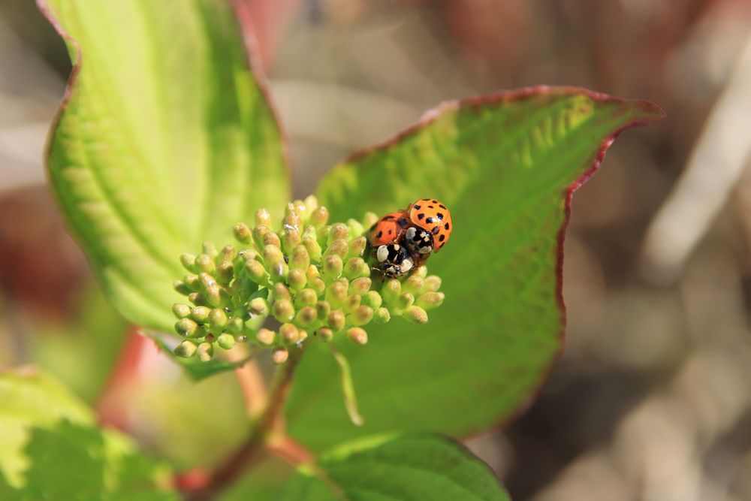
(1) For the log: distance between the flower bud cluster located at 292,286 and the orange ladybug with black spots located at 432,220? [m]
Solution: 0.019
(2) What's the depth of the leaf with red edge located at 475,267 in this frame? [m]
Solution: 0.140
(3) What's the z-distance of the mating pair of ladybug located at 409,236 from the camera? [m]
Solution: 0.127
(4) How far is the flower bud cluster located at 292,286 from me, looking through this camera? [m]
Solution: 0.123
(5) How much more distant from the viewpoint is the spot at 248,149 than the orange ladybug with black spots located at 432,220? [m]
Solution: 0.022
(6) Quick one: depth of the spot at 366,387? [m]
Solution: 0.153
(7) How far does the spot at 541,154 lie from the point of view of this shot? [m]
Solution: 0.133
(8) distance from the mating pair of ladybug located at 409,236 to the leaf with red edge located at 475,267? [m]
Solution: 0.016
